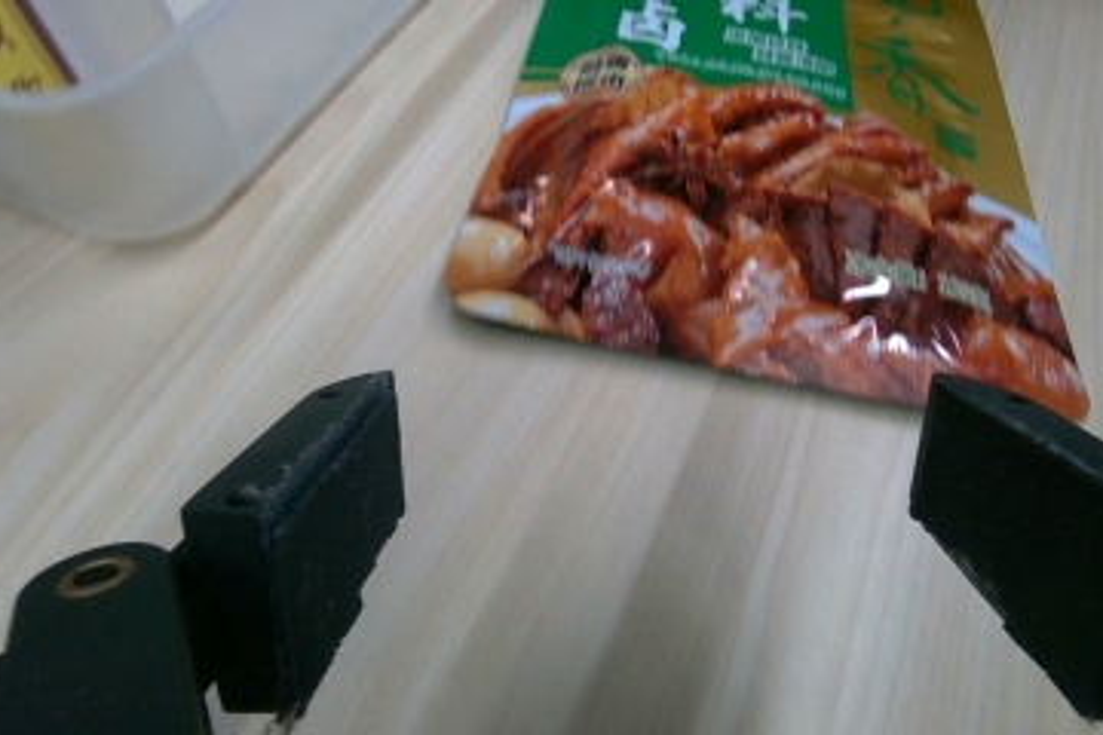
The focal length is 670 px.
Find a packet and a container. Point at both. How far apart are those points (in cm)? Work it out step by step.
Packet: pixel (752, 209), depth ≈ 17.6 cm
Container: pixel (121, 154), depth ≈ 13.5 cm
Gap across the image ≈ 13.9 cm
Depth gap = 17.6 − 13.5 = 4.1 cm
Straight-line distance = √(gap across the image² + depth gap²) = √(13.9² + 4.1²) = 14.5 cm
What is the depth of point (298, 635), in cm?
6.8
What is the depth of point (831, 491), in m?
0.155
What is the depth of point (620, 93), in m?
0.195
